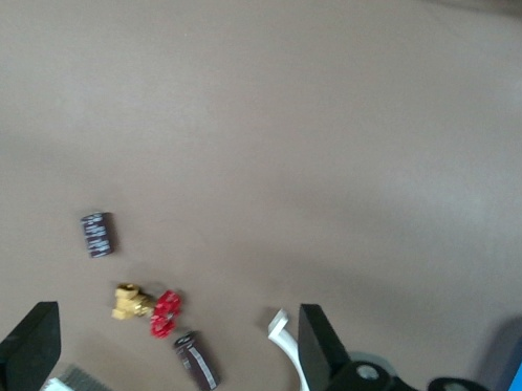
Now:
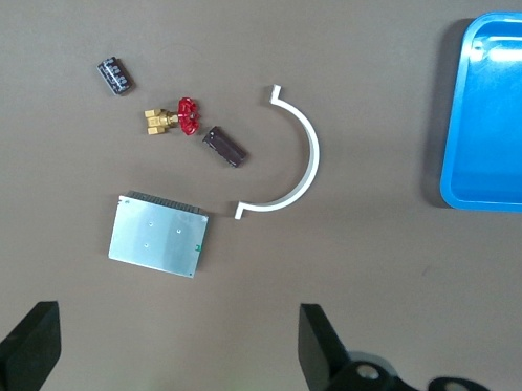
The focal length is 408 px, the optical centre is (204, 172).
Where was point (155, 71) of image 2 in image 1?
[147, 243]
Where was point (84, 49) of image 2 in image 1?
[75, 189]
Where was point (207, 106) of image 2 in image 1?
[193, 302]
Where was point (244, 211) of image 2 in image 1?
out of view
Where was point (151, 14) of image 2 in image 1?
[165, 178]
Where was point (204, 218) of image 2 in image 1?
out of view
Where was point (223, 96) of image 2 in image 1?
[217, 300]
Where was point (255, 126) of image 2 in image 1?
[242, 346]
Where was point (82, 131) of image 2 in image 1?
[40, 277]
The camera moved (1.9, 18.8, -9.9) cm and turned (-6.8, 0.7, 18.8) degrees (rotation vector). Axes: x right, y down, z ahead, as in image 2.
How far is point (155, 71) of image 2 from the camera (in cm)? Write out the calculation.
In image 1: (147, 243)
Lens distortion: small
With the camera's turn undone = (147, 243) rotated by (6.8, -0.7, -18.8) degrees = (161, 210)
Shift in y = 210 - 71 = 139 px
Pixels from centre = 210 - 172 = 38 px
Depth = (focal length * move down - pixels from centre * move ahead) / shift = (408 * 18.8 - 38 * (-9.9)) / 139 = (7670.4 - (-376.2)) / 139 = 8046.6 / 139 = 57.9 cm
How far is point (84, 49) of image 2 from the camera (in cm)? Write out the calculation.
In image 1: (75, 189)
Lens distortion: small
With the camera's turn undone = (75, 189) rotated by (6.8, -0.7, -18.8) degrees = (75, 183)
Shift in y = 183 - 49 = 134 px
Pixels from centre = 183 - 172 = 11 px
Depth = (focal length * move down - pixels from centre * move ahead) / shift = (408 * 18.8 - 11 * (-9.9)) / 134 = (7670.4 - (-108.9)) / 134 = 7779.3 / 134 = 58.1 cm
